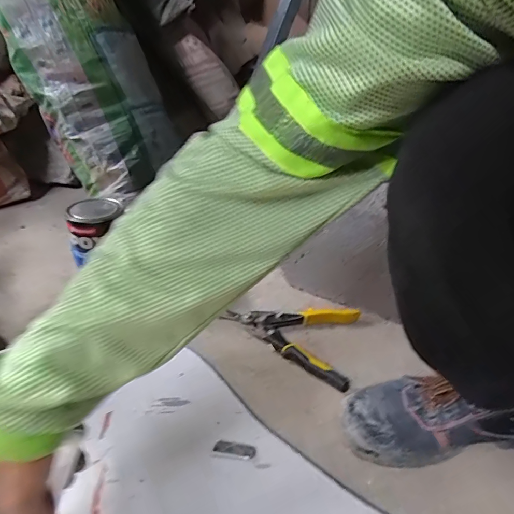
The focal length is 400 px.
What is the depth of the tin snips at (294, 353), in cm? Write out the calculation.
Opposite edges: (223, 313), (349, 388)
True size ≈ 24.6 cm
Size in pixels = √((349 − 223)² + (388 − 313)²) = 147 px
Depth = focal length × true size / size in pixels = 400 × 24.6 / 147 = 66.9 cm
